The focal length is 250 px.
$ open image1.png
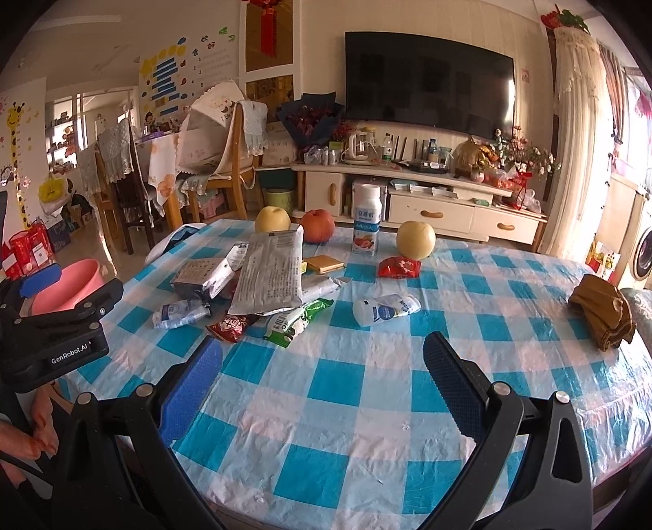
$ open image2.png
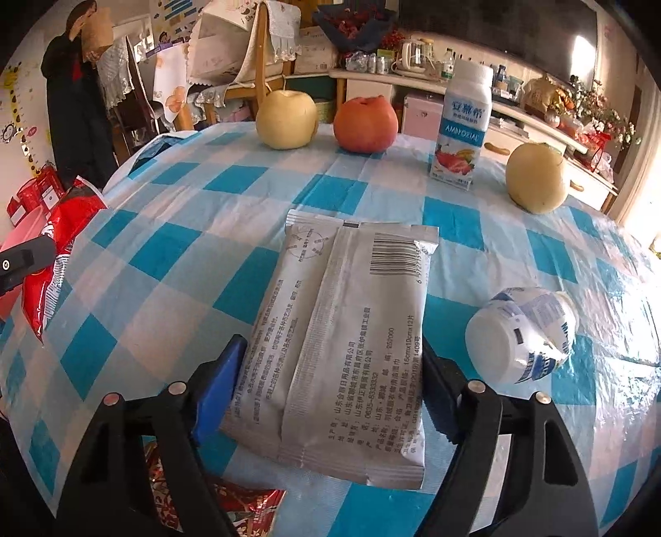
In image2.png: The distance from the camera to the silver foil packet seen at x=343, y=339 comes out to 0.10m.
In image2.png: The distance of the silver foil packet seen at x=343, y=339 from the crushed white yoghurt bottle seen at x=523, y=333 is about 0.09m.
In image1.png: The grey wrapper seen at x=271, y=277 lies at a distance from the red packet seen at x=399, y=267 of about 0.22m.
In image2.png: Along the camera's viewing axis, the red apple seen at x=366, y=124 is 0.24m out.
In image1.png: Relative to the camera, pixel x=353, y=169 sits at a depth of 1.44m.
